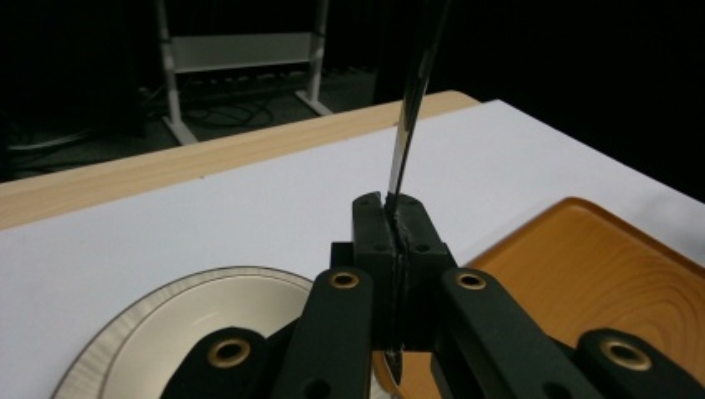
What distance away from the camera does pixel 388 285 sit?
80mm

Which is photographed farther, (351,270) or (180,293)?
(180,293)

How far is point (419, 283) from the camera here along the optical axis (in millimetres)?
80

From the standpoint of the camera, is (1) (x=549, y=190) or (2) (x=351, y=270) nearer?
(2) (x=351, y=270)

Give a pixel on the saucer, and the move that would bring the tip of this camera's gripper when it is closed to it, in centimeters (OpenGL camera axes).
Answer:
(157, 321), offset (-10.9, -5.5, -6.9)

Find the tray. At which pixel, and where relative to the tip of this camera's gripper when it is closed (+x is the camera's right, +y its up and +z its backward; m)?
(607,268), offset (0.263, -0.066, -0.270)

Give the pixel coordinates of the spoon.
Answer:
[411, 117]

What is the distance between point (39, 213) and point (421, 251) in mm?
401

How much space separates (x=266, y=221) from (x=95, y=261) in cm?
14.2

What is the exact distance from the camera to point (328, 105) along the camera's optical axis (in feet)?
6.918

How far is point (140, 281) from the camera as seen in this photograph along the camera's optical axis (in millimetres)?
281

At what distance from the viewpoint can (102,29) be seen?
109.2cm

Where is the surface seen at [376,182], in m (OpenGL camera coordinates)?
(0.029, 0.021, -0.437)

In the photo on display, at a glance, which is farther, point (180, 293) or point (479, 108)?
point (479, 108)

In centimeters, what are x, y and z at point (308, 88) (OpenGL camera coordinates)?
(-24.3, 61.0, -198.4)

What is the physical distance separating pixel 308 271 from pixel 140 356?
0.159 m

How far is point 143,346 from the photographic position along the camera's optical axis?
0.175 meters

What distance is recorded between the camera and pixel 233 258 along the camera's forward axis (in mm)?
314

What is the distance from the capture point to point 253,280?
0.689 feet
